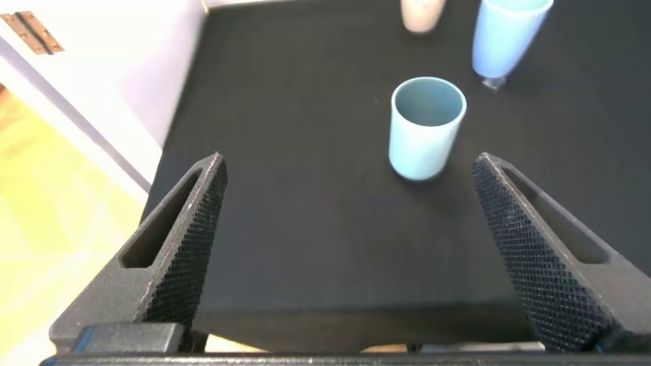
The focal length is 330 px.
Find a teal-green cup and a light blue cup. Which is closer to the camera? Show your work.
Teal-green cup: at (425, 128), depth ≈ 31.6 cm
Light blue cup: at (506, 38), depth ≈ 40.4 cm
Comparison: 31.6 < 40.4
Closer to the camera: teal-green cup
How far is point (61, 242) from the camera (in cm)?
123.3
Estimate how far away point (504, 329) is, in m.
0.339
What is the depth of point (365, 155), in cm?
41.9
